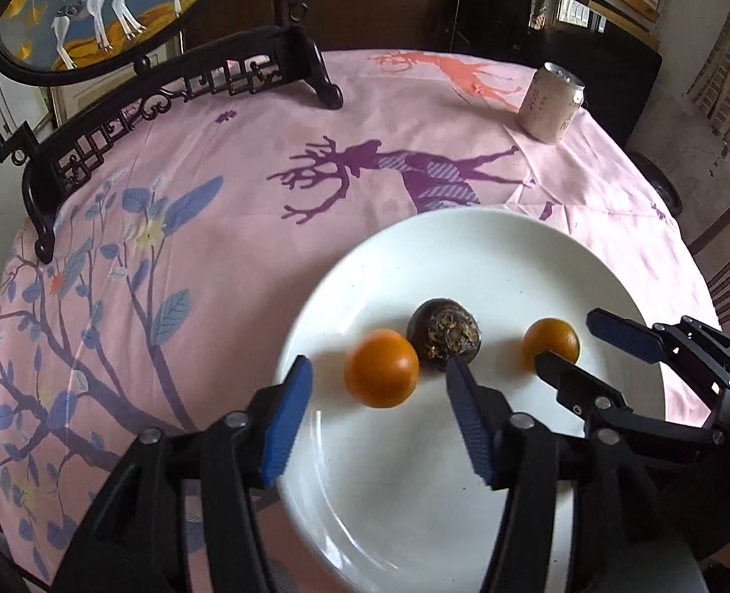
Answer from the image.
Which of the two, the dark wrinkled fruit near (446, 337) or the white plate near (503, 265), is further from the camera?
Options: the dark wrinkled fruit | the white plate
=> the white plate
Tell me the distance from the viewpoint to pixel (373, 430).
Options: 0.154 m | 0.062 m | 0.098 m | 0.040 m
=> 0.154 m
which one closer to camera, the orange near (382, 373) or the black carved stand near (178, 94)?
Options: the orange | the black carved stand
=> the orange
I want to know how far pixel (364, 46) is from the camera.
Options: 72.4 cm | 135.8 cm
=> 72.4 cm
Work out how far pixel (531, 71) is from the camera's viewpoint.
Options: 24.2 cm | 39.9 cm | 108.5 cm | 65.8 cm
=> 39.9 cm
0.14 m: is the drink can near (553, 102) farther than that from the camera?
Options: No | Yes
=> Yes
